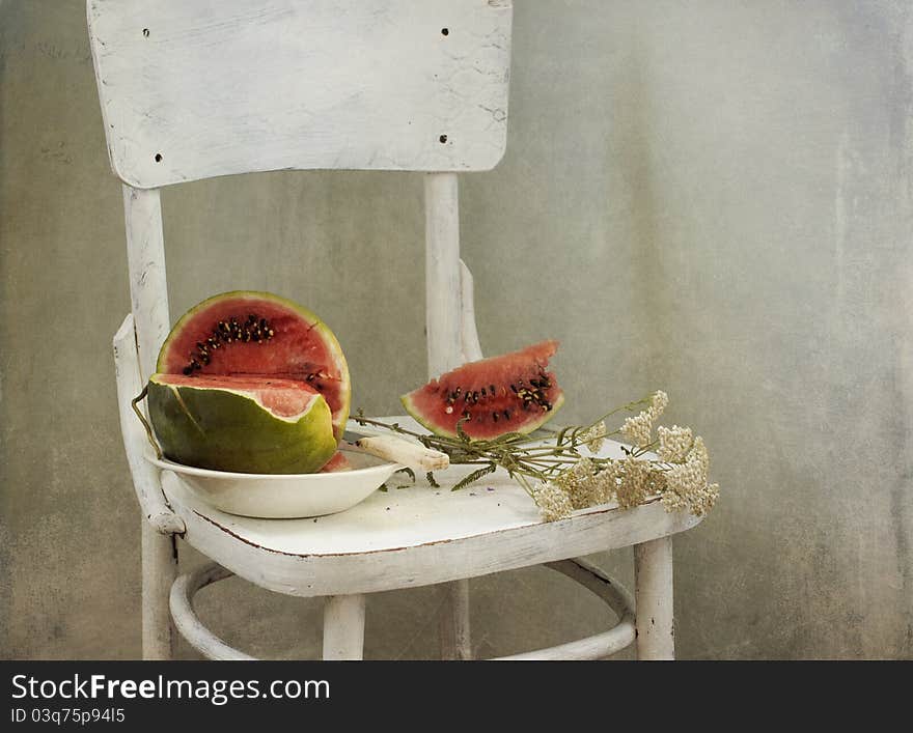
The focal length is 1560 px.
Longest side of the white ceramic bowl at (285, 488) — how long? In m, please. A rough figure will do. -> 0.2 m
